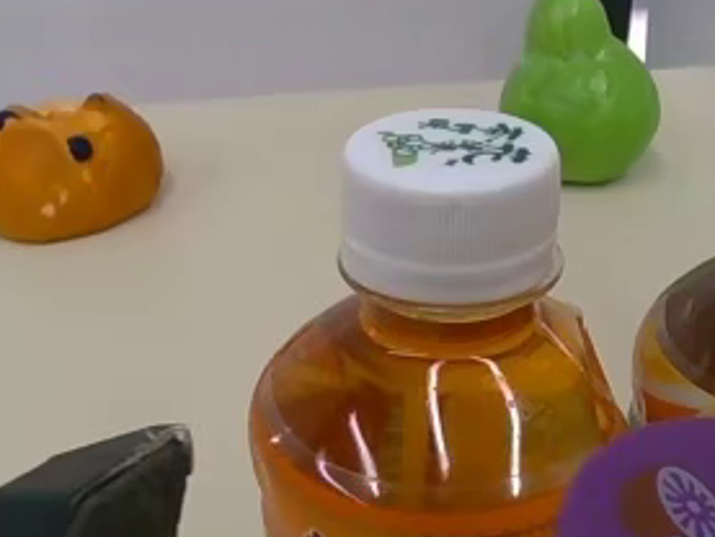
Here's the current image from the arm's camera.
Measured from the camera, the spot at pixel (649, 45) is 31.1 inches away.
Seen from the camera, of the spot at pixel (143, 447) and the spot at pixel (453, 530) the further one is the spot at pixel (453, 530).
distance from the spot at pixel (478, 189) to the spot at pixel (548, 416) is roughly 1.3 inches
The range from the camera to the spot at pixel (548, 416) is 5.4 inches.
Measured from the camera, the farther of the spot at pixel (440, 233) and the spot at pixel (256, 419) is the spot at pixel (256, 419).
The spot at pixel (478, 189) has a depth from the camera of 5.0 inches.
